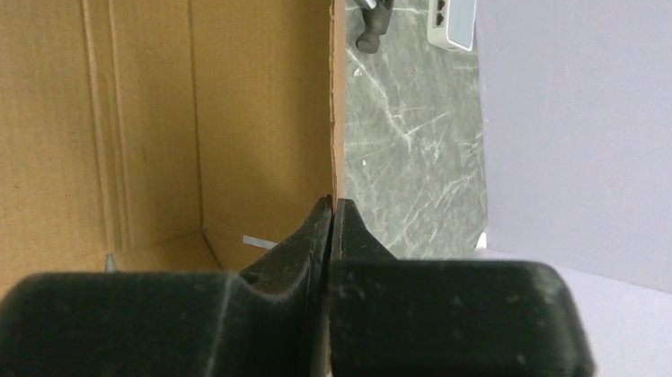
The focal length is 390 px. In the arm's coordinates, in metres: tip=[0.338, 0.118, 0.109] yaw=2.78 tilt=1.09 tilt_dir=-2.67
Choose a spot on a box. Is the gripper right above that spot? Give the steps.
Box: pixel (155, 56)
Going straight down, the gripper lands at: (207, 178)
Error right in the picture ≈ -0.018 m
Error up in the picture ≈ 0.063 m
Picture right, in the arm's axes = (cos(yaw), sin(yaw)) = (cos(2.78), sin(2.78)) = (-0.935, 0.354)
Picture up, in the arm's axes = (-sin(yaw), cos(yaw)) = (-0.354, -0.935)
Move = error right · picture right + error up · picture up = -0.018 · (-0.935, 0.354) + 0.063 · (-0.354, -0.935) = (-0.005, -0.065) m
Goal = tip + move = (0.338, 0.118) + (-0.005, -0.065) = (0.333, 0.053) m
Length of the move = √((-0.005)² + (-0.065)²) = 0.065 m
Lined up (within 0.02 m)? 0.065 ≥ 0.02, so no
